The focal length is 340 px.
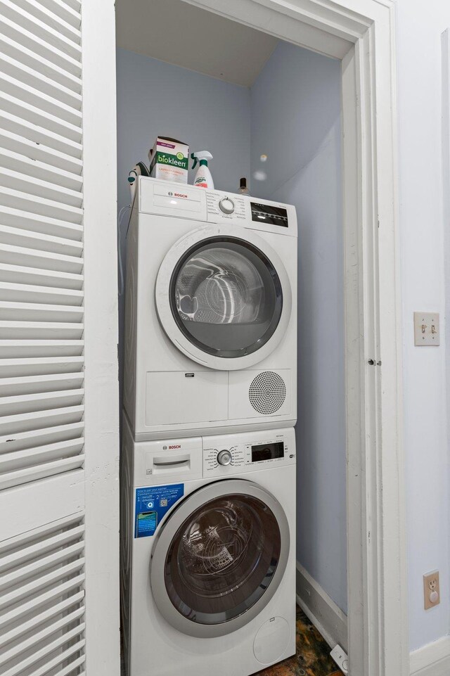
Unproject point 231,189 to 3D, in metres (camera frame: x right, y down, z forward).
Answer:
(0.04, -0.92, 2.11)

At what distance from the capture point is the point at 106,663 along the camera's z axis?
69 cm

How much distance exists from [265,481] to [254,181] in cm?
172

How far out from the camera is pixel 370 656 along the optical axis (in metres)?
1.02

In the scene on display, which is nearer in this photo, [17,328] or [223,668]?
[17,328]

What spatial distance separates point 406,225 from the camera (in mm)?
1118

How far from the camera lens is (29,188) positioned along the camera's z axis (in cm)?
63

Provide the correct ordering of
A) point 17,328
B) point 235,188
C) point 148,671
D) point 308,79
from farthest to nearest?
point 235,188 → point 308,79 → point 148,671 → point 17,328

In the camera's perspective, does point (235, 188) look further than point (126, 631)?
Yes

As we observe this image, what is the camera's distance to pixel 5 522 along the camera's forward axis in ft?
1.91

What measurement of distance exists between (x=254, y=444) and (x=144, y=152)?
1.66 metres

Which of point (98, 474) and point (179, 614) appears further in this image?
point (179, 614)

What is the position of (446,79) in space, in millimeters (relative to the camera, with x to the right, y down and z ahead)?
(765, -895, 1169)

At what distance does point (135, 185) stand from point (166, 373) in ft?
2.69

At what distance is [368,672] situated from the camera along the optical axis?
1.02 m

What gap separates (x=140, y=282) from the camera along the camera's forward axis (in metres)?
1.11

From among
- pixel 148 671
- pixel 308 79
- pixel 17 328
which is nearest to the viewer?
pixel 17 328

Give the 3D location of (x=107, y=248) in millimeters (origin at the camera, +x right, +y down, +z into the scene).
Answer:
(-251, -190, 720)

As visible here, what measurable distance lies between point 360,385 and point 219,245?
2.21 ft

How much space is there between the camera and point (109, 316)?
72 centimetres

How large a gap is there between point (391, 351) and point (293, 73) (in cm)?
148

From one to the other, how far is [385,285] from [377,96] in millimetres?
593

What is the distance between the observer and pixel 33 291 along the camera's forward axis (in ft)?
2.05
